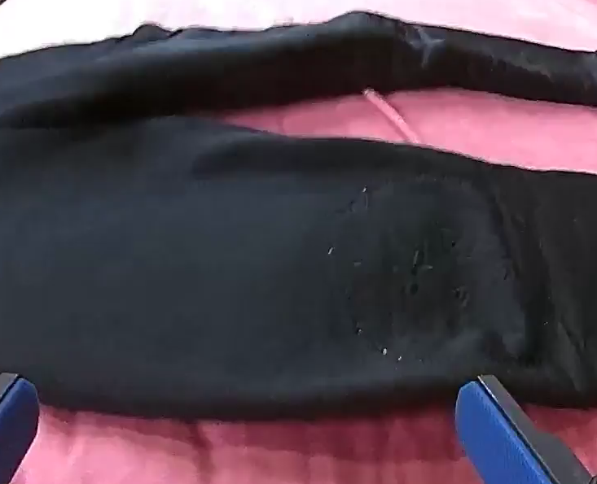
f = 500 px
closer to camera: the surface at (104, 241) or the surface at (323, 188)?
the surface at (104, 241)
What's the range from the camera to the surface at (378, 420)?
27.0 cm
ok so the surface at (448, 344) and the surface at (83, 195), which one is further away from the camera in this shot
the surface at (83, 195)
What distance is the surface at (260, 281) from the camera at?
31.0 cm
